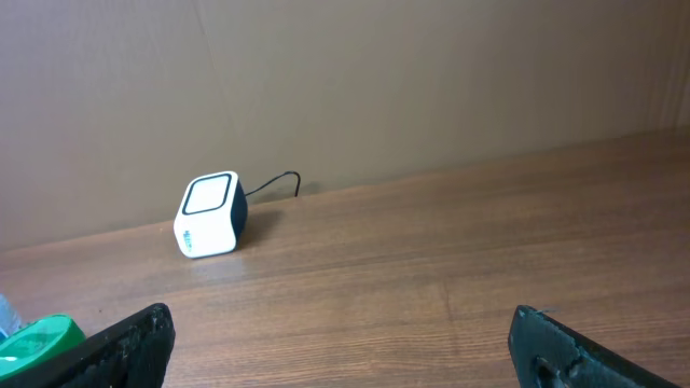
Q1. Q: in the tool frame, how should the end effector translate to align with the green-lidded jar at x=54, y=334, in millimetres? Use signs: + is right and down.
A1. [-244, +160]

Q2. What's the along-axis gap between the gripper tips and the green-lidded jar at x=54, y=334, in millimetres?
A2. 143

